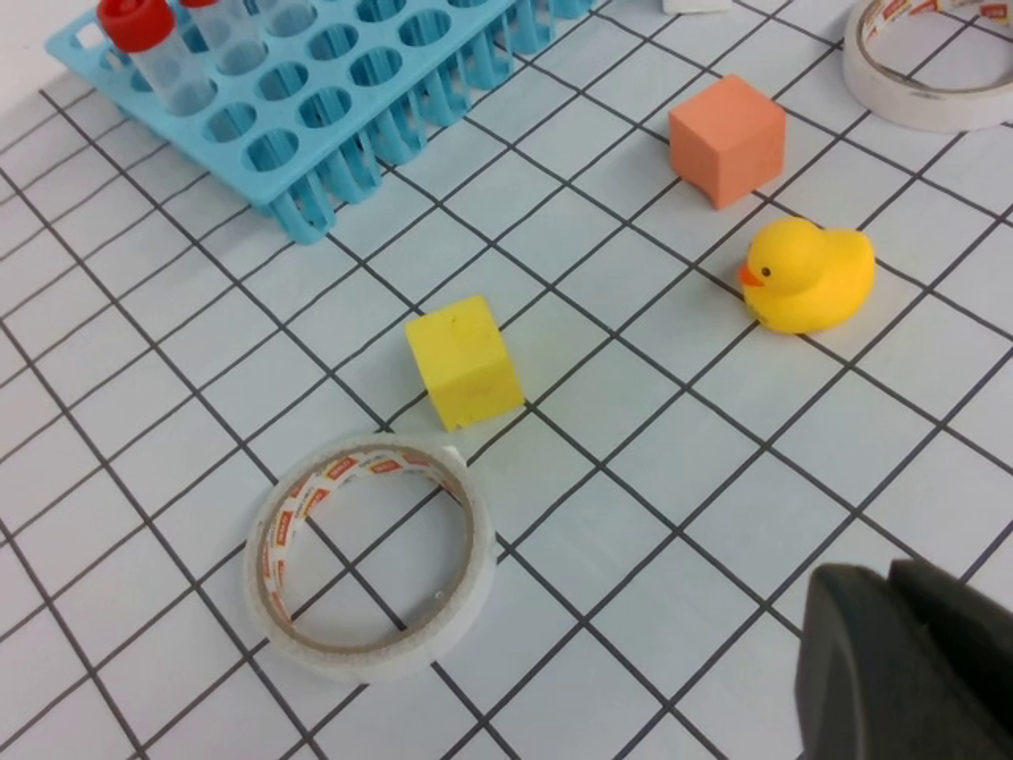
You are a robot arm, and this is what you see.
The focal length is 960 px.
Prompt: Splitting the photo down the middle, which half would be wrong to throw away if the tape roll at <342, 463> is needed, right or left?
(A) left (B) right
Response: A

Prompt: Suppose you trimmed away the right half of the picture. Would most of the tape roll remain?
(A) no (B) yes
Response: B

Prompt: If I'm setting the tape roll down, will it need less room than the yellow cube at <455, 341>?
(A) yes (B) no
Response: B

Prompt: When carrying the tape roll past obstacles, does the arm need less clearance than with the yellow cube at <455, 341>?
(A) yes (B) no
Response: B

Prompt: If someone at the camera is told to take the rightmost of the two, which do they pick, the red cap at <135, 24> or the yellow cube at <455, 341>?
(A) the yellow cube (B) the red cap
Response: A

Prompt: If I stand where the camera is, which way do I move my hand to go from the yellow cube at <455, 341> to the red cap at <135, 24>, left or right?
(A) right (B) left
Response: B

